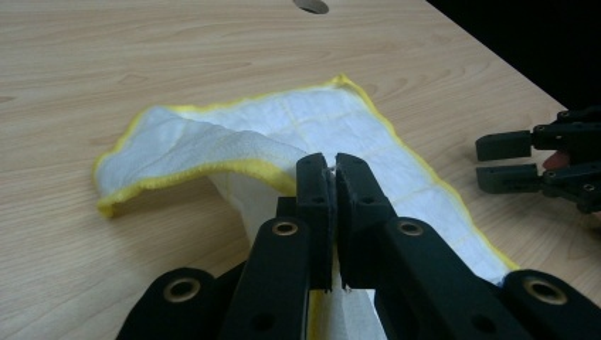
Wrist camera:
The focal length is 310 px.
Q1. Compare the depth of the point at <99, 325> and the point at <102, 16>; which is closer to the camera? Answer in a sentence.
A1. In the comparison between the point at <99, 325> and the point at <102, 16>, the closer to the camera is the point at <99, 325>.

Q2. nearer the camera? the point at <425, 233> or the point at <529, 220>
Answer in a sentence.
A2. When the point at <425, 233> and the point at <529, 220> are compared by distance to the camera, the closer is the point at <425, 233>.

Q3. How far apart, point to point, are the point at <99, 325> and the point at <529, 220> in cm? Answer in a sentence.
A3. The point at <529, 220> lies at a distance from the point at <99, 325> of about 31 centimetres.

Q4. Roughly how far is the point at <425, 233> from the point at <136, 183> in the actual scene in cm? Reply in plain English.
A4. Straight-line distance, the point at <425, 233> to the point at <136, 183>: 15 centimetres.

